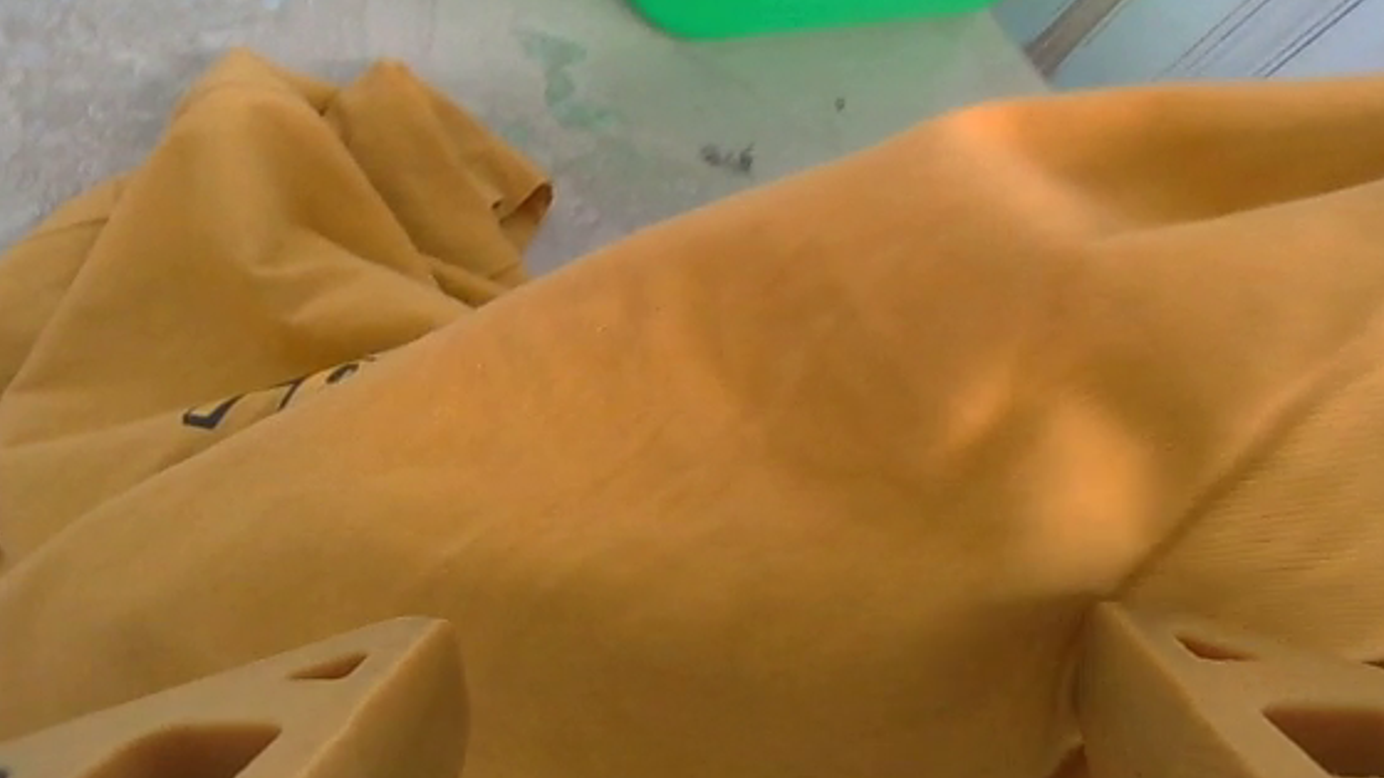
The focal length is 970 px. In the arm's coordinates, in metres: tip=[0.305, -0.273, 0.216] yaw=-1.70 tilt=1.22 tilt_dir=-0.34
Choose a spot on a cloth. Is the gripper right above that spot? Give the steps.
Cloth: at (768, 496)
Spot straight below the gripper: (740, 665)
Error right in the image ≈ -0.002 m
Error up in the image ≈ 0.015 m
Image right, in the arm's axes = (cos(yaw), sin(yaw)) = (cos(-1.70), sin(-1.70)) = (-0.129, -0.992)
Image up, in the arm's axes = (-sin(yaw), cos(yaw)) = (0.992, -0.129)
Move = error right · image right + error up · image up = -0.002 · (-0.129, -0.992) + 0.015 · (0.992, -0.129) = (0.015, 0.000) m
Goal = tip + move = (0.305, -0.273) + (0.015, 0.000) = (0.320, -0.273) m
Length of the move = √(0.015² + 0.000²) = 0.015 m
Lined up (within 0.02 m)? 0.015 < 0.02, so yes
